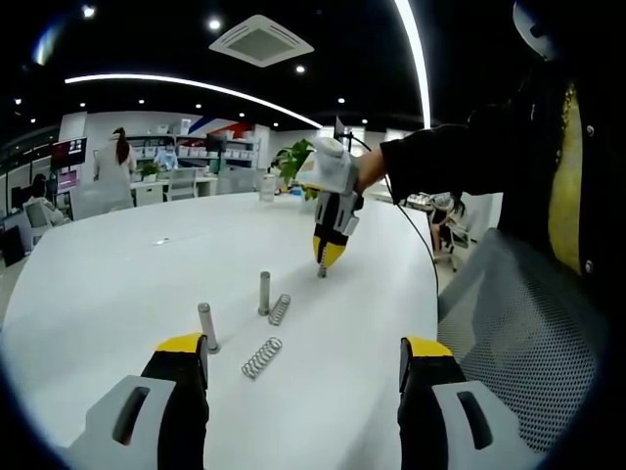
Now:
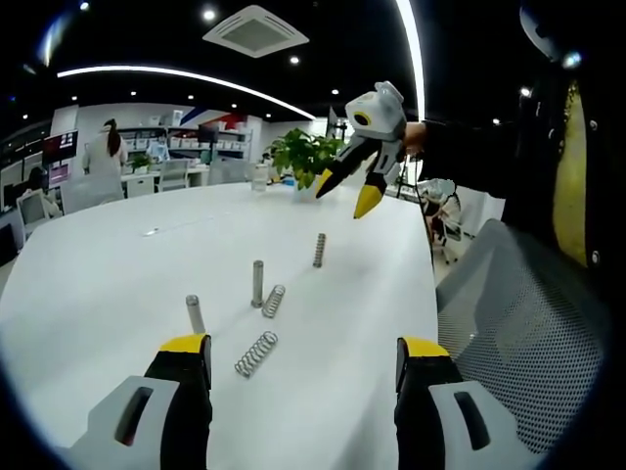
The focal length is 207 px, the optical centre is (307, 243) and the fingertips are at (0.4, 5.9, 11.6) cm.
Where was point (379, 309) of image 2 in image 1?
[381, 318]
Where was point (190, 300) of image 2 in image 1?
[201, 307]
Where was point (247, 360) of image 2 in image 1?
[254, 364]
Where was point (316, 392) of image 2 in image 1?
[318, 394]
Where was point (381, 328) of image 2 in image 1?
[385, 337]
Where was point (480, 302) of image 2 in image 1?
[479, 310]
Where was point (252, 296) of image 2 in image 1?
[259, 304]
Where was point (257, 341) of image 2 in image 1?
[263, 346]
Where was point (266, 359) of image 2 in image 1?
[271, 362]
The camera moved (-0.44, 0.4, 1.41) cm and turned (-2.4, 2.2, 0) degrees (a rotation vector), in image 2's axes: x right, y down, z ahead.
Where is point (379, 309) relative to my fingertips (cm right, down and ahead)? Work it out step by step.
In image 1: (381, 318)
Lens distortion: small
With the camera's turn undone = (381, 318) rotated by (2.4, -2.2, 0) degrees = (371, 307)
Disparity in x = 371 - 379 = -8 px, too small to triangulate
Estimated depth ≈ 25.9 cm
Right of the camera ≈ 9.7 cm
Down from the camera ≈ 9.0 cm
From the fingertips = (right, down, depth) - fingertips = (9.7, 9.0, 25.9) - (0.4, 5.9, 11.6) = (9.3, 3.1, 14.3) cm
Between the fingers? no
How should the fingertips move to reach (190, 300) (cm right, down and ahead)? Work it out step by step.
In image 1: (201, 307)
Lens distortion: too large to triangulate
Estimated depth ≈ 14.5 cm
Right of the camera ≈ -9.5 cm
Down from the camera ≈ 4.6 cm
From the fingertips = (right, down, depth) - fingertips = (-9.5, 4.6, 14.5) - (0.4, 5.9, 11.6) = (-9.9, -1.3, 2.9) cm
Between the fingers? no
